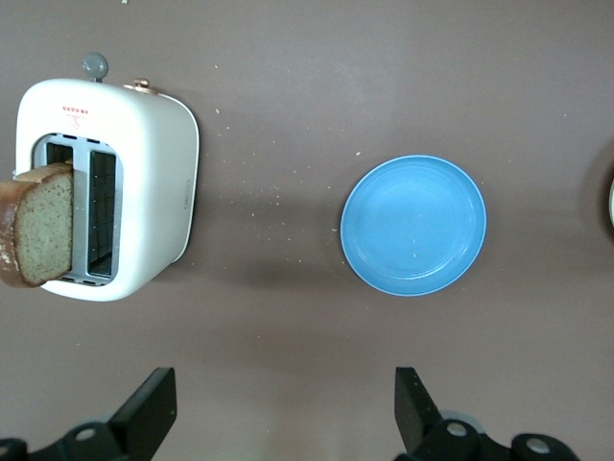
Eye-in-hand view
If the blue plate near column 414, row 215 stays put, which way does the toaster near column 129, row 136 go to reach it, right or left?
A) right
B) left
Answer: A) right
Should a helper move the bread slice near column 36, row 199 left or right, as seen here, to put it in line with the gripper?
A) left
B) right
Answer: B) right
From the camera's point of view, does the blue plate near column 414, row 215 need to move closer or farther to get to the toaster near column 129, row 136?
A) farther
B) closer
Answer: B) closer
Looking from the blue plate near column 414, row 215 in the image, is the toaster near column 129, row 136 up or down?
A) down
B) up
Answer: B) up
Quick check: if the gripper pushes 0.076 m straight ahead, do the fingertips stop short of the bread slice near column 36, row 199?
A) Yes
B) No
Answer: A) Yes
